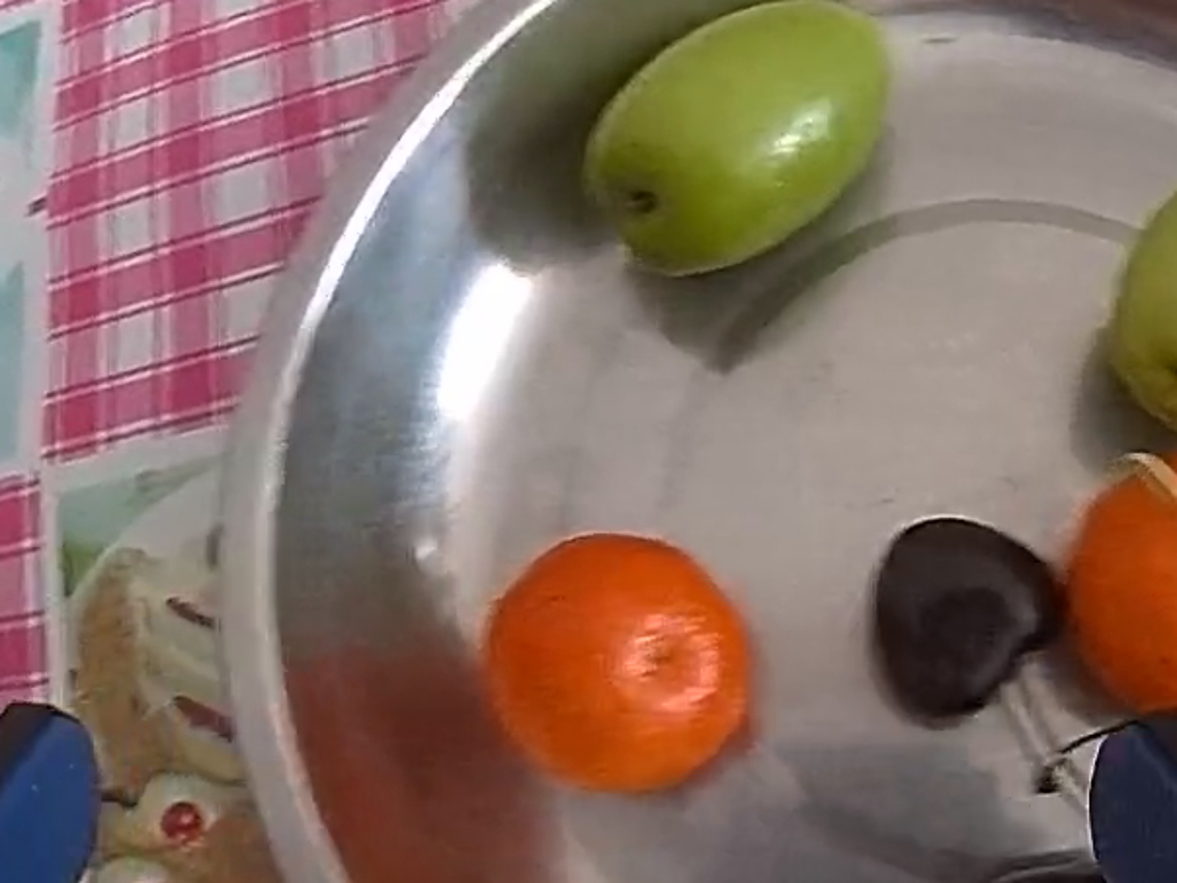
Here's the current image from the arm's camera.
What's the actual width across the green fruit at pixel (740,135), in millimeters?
36 mm
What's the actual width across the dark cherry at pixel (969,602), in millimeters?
27 mm
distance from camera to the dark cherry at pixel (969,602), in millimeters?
158 mm
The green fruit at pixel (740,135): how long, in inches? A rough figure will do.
2 in
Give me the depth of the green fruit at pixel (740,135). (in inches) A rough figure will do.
7 in
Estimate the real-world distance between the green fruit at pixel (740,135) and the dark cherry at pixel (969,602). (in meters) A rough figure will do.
0.08 m
